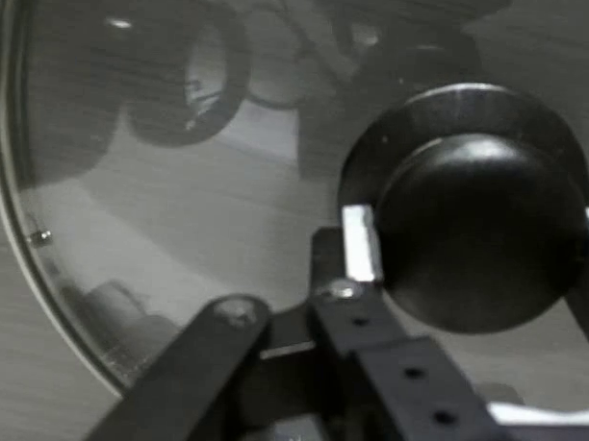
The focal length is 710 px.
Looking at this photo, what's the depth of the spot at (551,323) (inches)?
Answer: 8.7
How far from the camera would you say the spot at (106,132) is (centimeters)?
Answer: 20.3
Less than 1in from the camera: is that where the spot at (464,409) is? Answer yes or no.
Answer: No
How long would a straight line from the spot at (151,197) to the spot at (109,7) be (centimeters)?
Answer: 5.6
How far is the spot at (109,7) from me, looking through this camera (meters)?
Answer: 0.187
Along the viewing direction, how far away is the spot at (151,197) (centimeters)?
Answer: 21.1
